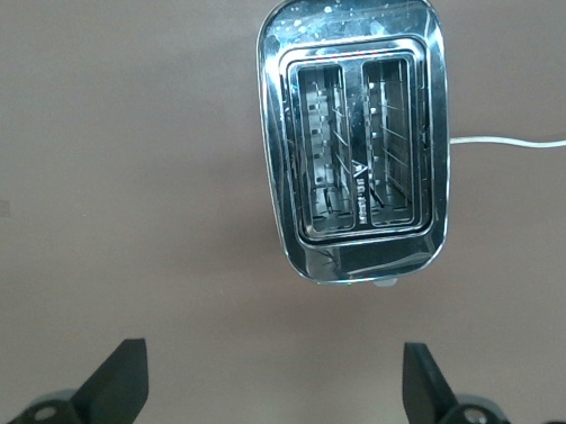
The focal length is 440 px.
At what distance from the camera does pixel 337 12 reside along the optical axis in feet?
1.079

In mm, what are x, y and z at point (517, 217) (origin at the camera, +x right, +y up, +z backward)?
(310, -8, -559)

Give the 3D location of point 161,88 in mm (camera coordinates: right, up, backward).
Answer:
(-146, 150, -528)

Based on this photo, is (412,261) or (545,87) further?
(545,87)

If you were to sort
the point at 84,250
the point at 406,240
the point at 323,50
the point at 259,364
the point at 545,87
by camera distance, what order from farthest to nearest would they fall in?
the point at 259,364 > the point at 84,250 > the point at 545,87 > the point at 406,240 > the point at 323,50

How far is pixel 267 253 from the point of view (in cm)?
58.3

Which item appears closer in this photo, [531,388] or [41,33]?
[41,33]

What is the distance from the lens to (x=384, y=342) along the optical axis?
2.017 ft

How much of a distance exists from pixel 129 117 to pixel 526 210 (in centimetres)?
52.1

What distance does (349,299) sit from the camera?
59.8cm

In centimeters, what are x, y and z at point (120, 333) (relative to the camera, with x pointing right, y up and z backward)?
(-22.3, -16.8, -62.1)

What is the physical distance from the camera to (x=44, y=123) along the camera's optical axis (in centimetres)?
54.4

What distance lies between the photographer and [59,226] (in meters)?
0.580

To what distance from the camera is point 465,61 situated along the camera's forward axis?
0.507 meters

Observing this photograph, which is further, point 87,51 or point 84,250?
point 84,250

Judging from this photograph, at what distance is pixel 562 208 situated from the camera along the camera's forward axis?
0.553 meters

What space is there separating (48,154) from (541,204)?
635 mm

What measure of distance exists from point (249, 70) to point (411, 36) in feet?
0.782

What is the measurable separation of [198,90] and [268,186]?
0.145 meters

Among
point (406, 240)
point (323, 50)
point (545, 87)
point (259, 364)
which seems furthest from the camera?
point (259, 364)

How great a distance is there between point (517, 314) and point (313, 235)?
15.41 inches

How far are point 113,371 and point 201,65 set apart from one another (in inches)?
17.67

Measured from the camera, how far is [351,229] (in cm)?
37.9
